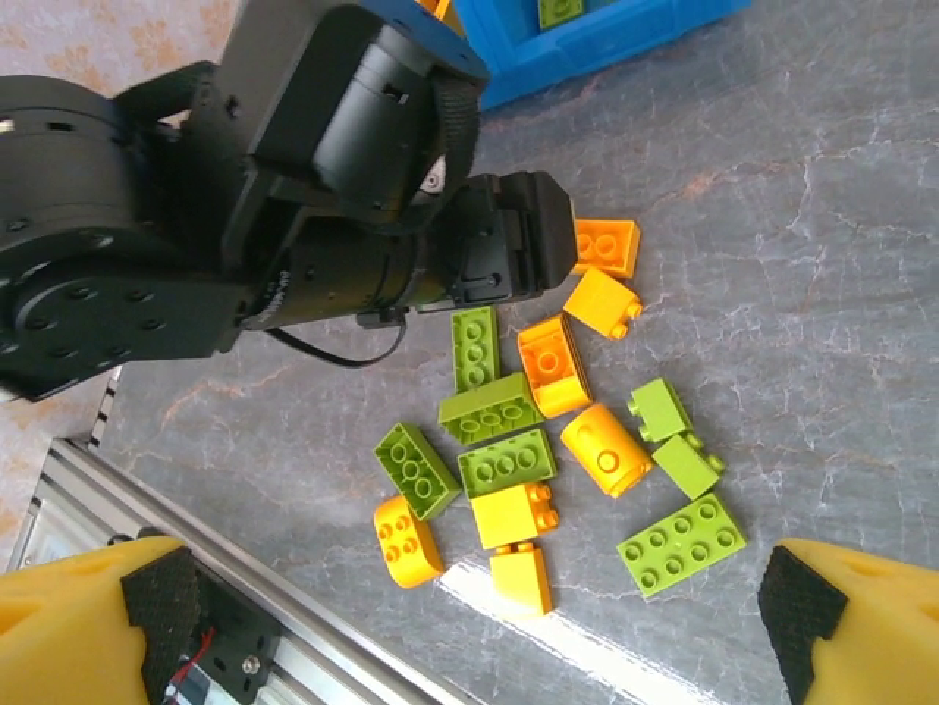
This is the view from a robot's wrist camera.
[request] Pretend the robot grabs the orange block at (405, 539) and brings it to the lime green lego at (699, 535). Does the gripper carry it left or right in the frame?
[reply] Right.
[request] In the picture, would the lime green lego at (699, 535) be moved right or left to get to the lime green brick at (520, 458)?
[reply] Left.
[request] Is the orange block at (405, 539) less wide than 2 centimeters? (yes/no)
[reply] No.
